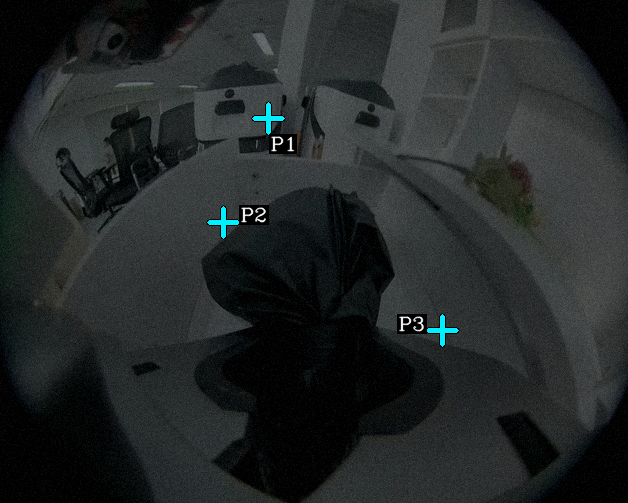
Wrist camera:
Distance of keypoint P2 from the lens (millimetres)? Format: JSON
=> {"value_mm": 201}
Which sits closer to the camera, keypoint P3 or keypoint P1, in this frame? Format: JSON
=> {"value": "keypoint P3"}
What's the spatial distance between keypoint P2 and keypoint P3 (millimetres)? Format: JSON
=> {"value_mm": 332}
